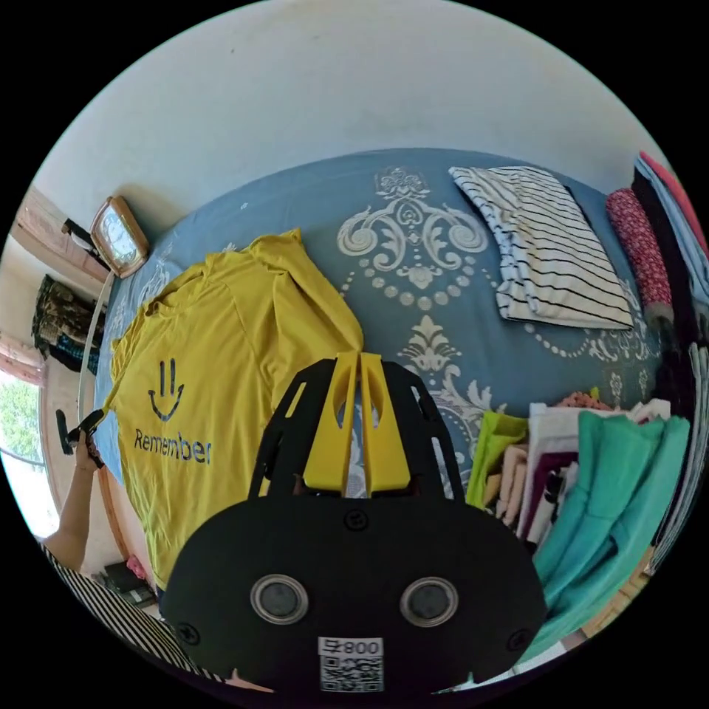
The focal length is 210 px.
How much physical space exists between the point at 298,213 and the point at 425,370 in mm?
395

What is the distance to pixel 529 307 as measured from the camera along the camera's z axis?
20.8 centimetres

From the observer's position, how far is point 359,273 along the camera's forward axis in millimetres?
301

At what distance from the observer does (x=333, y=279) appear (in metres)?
0.31

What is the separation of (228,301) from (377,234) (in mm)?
296

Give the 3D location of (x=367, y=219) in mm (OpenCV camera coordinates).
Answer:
(20, -249, 322)

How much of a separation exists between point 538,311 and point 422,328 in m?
0.15

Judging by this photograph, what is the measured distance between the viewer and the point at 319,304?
28.5 centimetres

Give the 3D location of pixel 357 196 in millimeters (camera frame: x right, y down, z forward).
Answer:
(3, -324, 340)

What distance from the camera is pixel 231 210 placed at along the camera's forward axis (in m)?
0.43

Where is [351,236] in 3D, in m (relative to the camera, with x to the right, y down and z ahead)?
(-0.009, -0.210, 0.321)

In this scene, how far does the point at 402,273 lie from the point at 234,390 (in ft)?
1.04

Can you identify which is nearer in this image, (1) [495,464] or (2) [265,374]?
(1) [495,464]

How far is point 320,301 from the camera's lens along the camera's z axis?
0.28 metres

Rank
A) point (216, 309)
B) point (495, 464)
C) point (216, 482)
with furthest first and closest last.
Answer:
1. point (216, 309)
2. point (216, 482)
3. point (495, 464)

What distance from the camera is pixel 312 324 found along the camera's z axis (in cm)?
28.2

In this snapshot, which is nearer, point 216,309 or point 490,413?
point 490,413

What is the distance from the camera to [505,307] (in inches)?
8.93

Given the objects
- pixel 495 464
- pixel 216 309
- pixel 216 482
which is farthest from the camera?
pixel 216 309

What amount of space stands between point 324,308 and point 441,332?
0.16 meters

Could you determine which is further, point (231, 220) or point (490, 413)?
point (231, 220)

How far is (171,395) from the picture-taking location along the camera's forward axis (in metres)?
0.34

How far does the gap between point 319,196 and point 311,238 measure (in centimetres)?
13.1
